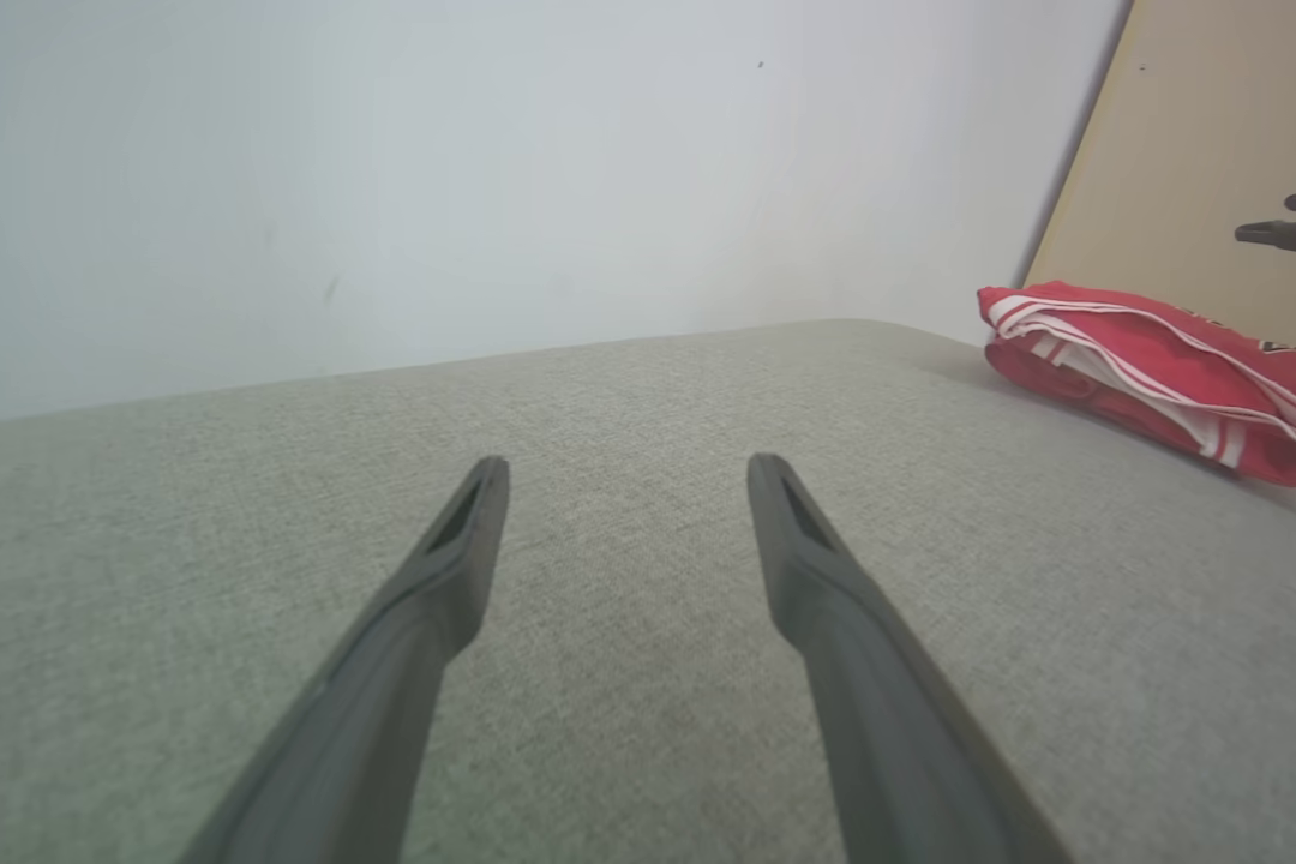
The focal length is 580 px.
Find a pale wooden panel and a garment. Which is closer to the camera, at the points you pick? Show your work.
Pale wooden panel: pixel (1207, 144), depth ≈ 74.3 cm
Garment: pixel (1159, 367), depth ≈ 26.4 cm
Depths: 26.4 < 74.3
Closer to the camera: garment
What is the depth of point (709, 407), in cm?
23.0
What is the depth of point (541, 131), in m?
0.437
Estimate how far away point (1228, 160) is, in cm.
73.7
